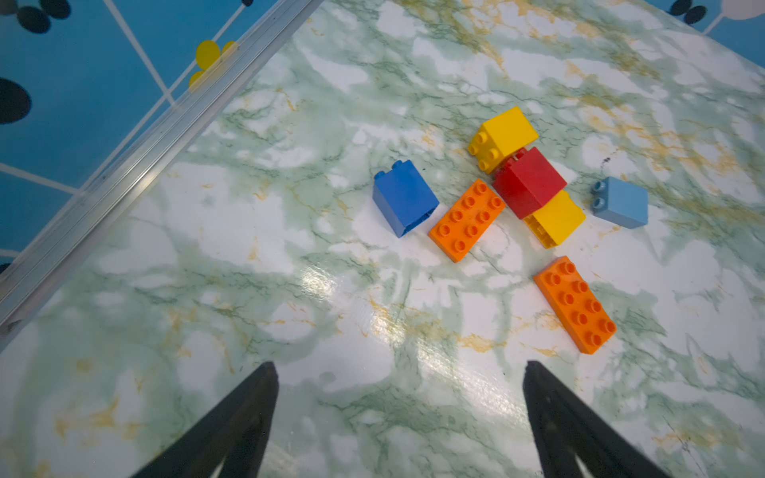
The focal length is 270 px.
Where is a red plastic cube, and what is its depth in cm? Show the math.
Position in the image: (527, 181)
Edges: (508, 161), (545, 203)
Span in the image = √((545 - 508)² + (203 - 161)²) = 56 px
Physical span ≈ 4.2 cm
Depth = focal length × physical span / span in the image = 270 × 4.2 / 56 = 20.2 cm
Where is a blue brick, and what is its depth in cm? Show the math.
Position in the image: (405, 198)
Edges: (386, 172), (420, 222)
Span in the image = √((420 - 386)² + (222 - 172)²) = 60 px
Physical span ≈ 4.2 cm
Depth = focal length × physical span / span in the image = 270 × 4.2 / 60 = 18.9 cm
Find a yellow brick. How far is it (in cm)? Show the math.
Position in the image: (506, 133)
Edges: (487, 121), (511, 154)
Span in the image = √((511 - 487)² + (154 - 121)²) = 41 px
Physical span ≈ 3.2 cm
Depth = focal length × physical span / span in the image = 270 × 3.2 / 41 = 21.1 cm
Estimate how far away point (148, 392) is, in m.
0.166
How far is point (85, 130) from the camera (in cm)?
18.2
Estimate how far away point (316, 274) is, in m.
0.200
